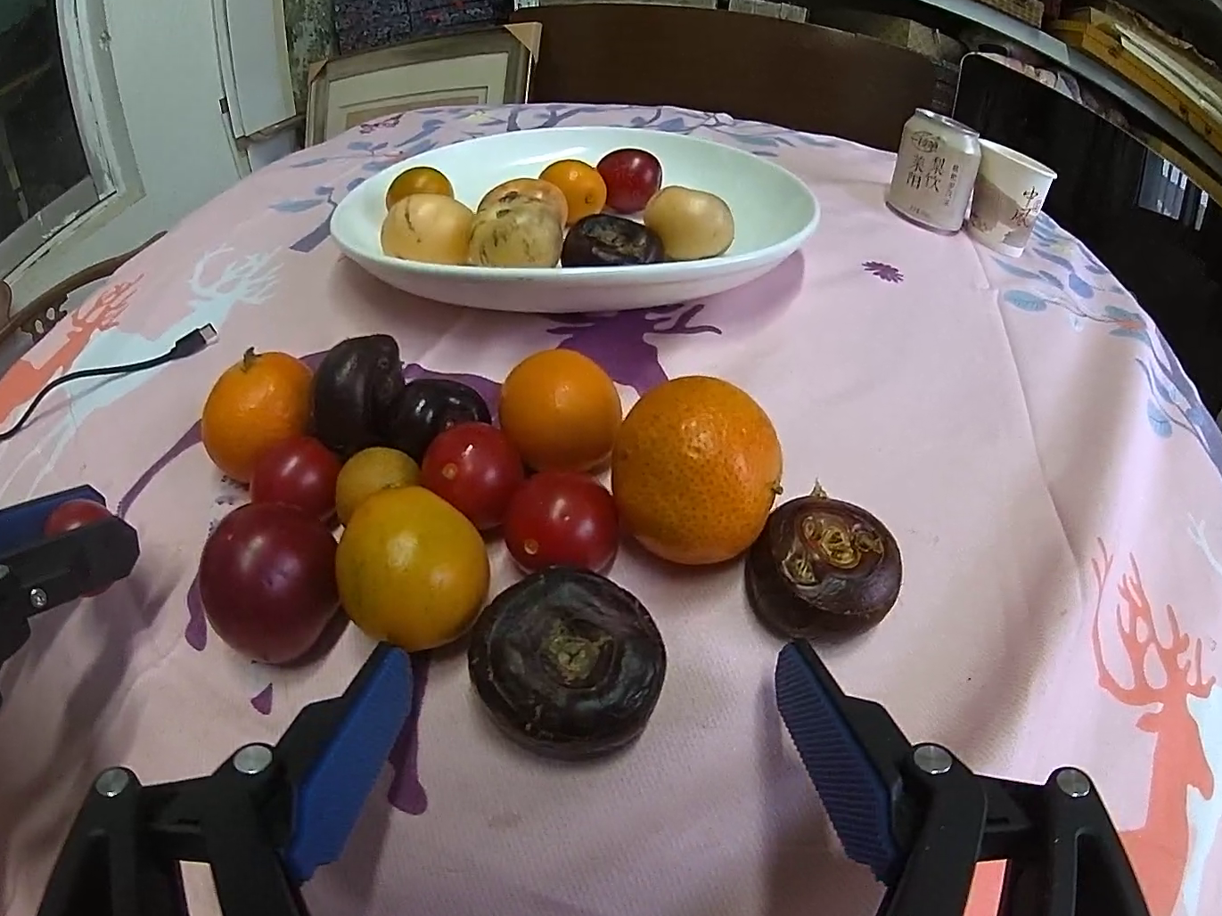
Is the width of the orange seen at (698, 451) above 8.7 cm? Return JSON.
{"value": false}

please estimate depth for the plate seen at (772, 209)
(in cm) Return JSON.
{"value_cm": 26.0}

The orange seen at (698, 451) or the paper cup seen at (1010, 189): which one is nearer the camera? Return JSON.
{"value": "orange"}

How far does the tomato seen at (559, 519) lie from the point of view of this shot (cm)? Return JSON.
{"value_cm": 12.8}

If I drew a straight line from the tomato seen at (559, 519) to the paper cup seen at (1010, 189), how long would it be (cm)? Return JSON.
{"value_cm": 42.6}

